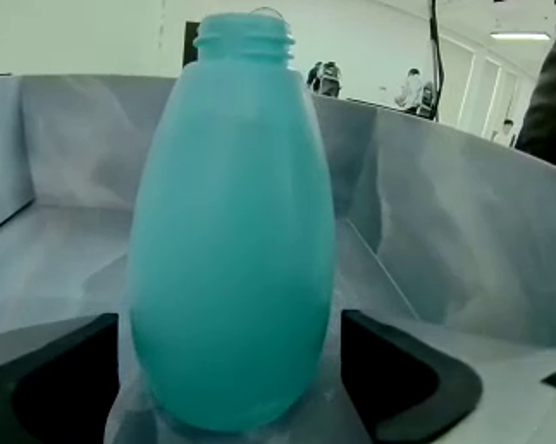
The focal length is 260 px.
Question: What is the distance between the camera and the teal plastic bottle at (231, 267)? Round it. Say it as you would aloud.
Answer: Three inches.

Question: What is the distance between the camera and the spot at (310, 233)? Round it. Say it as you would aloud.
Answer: Three inches.

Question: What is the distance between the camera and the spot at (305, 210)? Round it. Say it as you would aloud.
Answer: Three inches.

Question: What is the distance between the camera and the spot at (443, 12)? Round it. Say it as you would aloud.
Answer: One hundred thirteen inches.

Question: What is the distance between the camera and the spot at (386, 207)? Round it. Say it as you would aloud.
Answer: Nine inches.

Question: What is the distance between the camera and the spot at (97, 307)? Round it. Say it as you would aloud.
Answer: Six inches.

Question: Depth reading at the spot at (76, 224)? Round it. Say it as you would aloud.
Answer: Eight inches.

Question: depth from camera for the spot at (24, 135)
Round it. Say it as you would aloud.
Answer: Seven inches.

